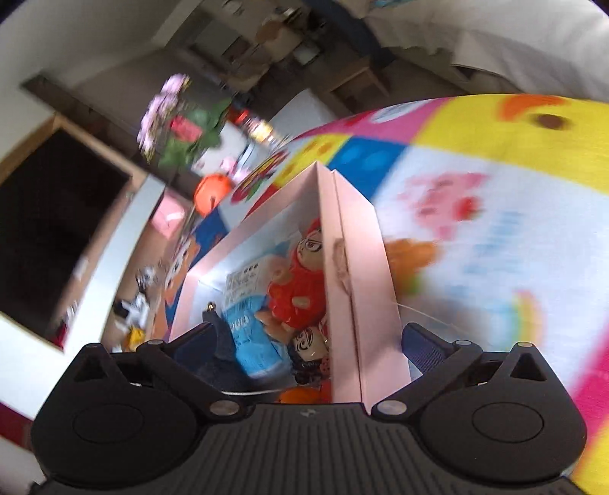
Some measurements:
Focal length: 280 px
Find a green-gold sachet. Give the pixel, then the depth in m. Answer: I'd need a view that shows the green-gold sachet, and this one doesn't.
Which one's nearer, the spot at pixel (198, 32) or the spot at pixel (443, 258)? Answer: The spot at pixel (443, 258) is nearer.
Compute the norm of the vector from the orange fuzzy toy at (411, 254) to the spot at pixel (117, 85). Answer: Straight line: 4.17 m.
